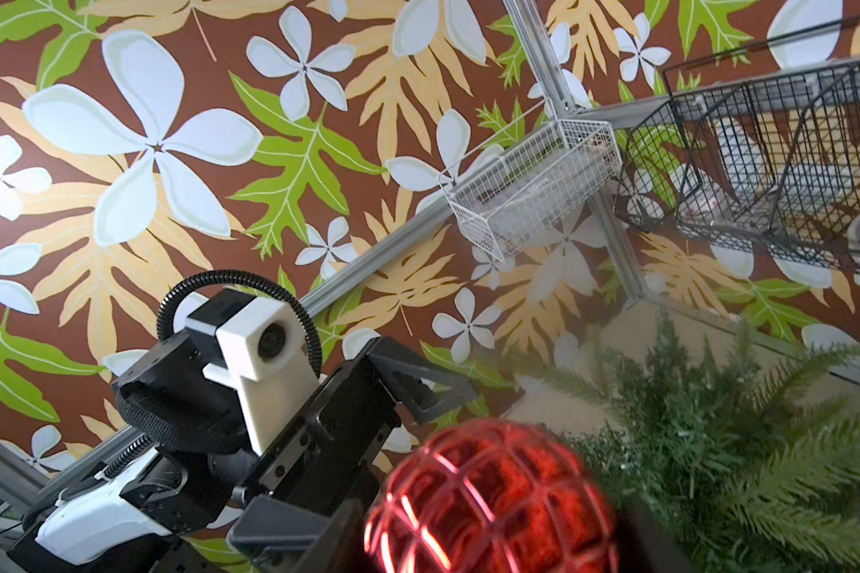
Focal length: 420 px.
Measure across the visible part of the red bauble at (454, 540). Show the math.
Physical size ~ 4.6 cm
Edges: (363, 540), (614, 540)
Size in the image = 614 - 363 = 251 px
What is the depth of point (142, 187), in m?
0.590
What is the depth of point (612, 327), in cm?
90.8
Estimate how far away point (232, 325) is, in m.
0.204
